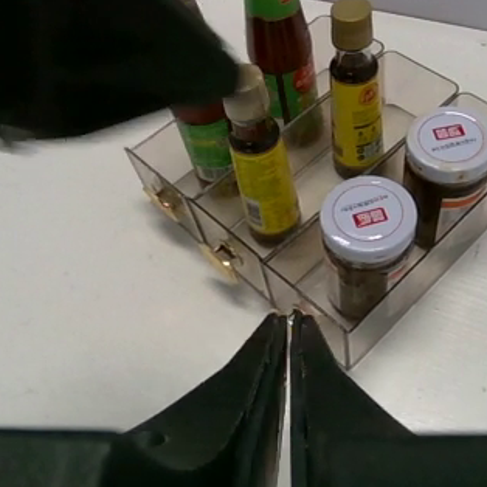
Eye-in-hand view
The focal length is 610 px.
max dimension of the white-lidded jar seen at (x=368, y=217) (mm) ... 83
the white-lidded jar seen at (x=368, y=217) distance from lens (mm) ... 383
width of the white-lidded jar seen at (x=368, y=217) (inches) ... 2.1
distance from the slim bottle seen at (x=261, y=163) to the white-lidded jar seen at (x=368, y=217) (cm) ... 8.9
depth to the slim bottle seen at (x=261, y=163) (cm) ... 41.9
